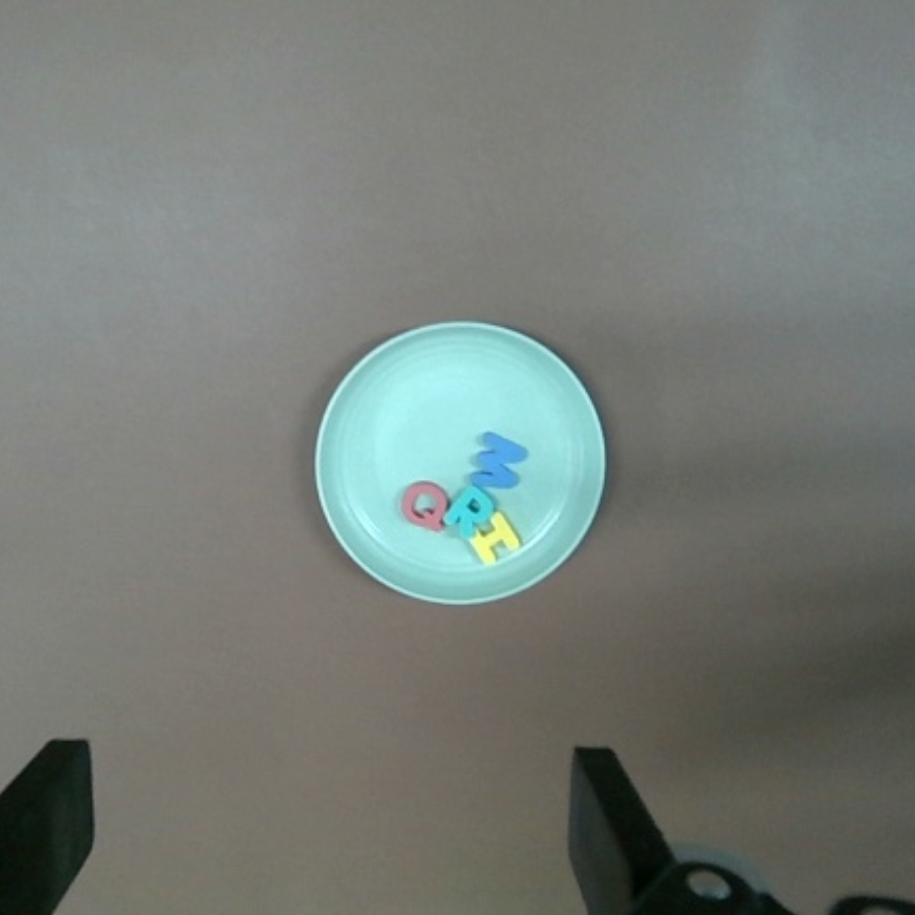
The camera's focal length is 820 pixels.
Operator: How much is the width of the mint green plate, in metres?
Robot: Side to side, the width of the mint green plate is about 0.200 meters.
